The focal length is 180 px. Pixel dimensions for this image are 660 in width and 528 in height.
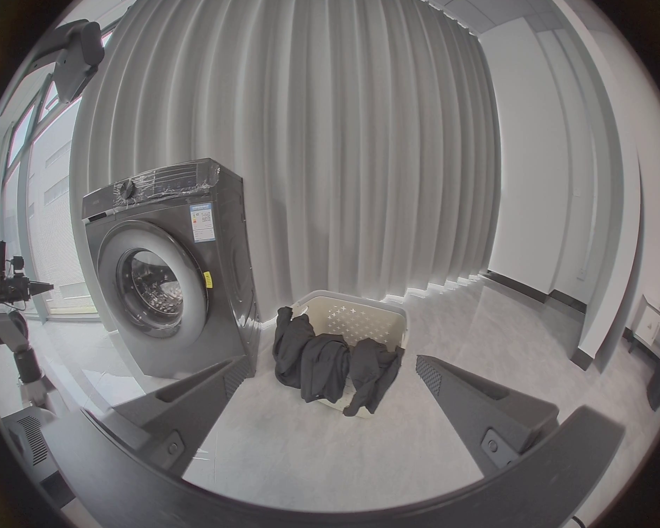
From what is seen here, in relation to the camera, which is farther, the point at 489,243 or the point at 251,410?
the point at 489,243

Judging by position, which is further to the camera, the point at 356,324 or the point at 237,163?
the point at 237,163

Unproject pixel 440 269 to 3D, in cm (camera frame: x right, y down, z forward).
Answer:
(91.8, 4.4, 138.0)

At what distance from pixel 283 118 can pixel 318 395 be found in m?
1.155

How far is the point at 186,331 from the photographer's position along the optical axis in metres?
0.501

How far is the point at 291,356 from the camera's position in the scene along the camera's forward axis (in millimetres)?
466

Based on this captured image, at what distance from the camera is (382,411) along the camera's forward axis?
0.533 metres

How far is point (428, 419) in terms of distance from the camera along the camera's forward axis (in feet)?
1.556

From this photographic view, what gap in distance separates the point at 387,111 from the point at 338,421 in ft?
5.080

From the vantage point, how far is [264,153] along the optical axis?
0.834 metres

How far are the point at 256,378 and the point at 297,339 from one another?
427 millimetres

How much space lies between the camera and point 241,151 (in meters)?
0.758

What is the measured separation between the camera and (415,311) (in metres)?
1.156

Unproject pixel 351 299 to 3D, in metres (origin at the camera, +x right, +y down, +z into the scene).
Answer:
(0.082, 0.133, 0.676)

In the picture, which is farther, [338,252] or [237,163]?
[338,252]

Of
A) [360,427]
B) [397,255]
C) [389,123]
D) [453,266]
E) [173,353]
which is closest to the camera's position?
[360,427]

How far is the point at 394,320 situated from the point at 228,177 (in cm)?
78.5

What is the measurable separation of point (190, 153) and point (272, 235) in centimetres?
65.1

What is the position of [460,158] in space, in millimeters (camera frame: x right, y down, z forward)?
(992, -810, 1092)

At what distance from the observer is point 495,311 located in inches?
40.97

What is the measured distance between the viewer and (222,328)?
56.8cm

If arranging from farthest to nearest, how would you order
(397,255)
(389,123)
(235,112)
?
(397,255) → (389,123) → (235,112)

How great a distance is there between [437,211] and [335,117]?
0.926 meters
